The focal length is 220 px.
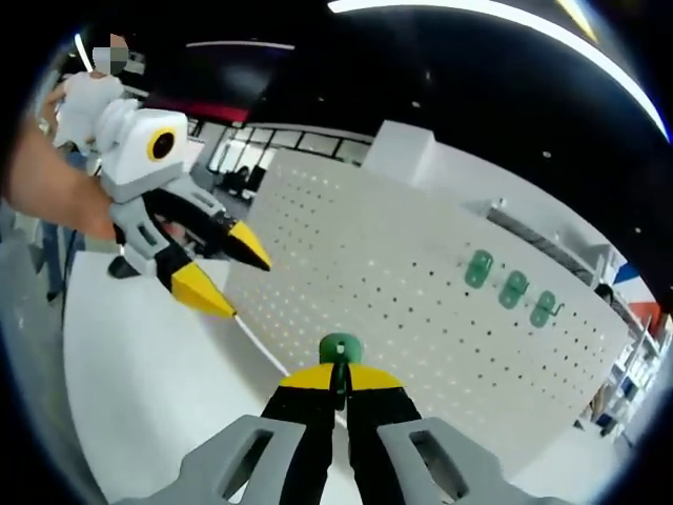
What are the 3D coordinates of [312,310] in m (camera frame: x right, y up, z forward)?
(-0.042, -0.080, 0.339)

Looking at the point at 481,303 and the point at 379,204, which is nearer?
the point at 481,303

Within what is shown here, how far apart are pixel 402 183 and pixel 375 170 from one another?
2.636 meters

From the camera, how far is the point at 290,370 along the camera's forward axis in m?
0.357

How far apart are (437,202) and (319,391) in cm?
25.1

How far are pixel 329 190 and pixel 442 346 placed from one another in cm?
27.4

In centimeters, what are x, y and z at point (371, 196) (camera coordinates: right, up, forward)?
(4.4, 8.8, 29.9)

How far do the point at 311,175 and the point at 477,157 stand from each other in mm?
2867

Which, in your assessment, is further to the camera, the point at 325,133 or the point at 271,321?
the point at 325,133

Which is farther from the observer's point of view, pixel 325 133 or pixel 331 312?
pixel 325 133

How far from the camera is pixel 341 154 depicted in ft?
12.150

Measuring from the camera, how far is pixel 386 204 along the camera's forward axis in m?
0.288

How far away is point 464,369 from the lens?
22.2cm

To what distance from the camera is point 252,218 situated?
43.0 centimetres

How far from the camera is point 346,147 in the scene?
3659 mm

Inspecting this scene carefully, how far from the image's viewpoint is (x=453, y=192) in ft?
7.798

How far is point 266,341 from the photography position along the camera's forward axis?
391 mm

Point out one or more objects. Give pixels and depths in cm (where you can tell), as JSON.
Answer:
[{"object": "green hook assembly", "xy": [340, 348], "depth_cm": 11.6}, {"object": "large white pegboard mounting plate", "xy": [422, 284], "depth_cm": 25.9}, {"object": "white tabletop", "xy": [136, 358]}]
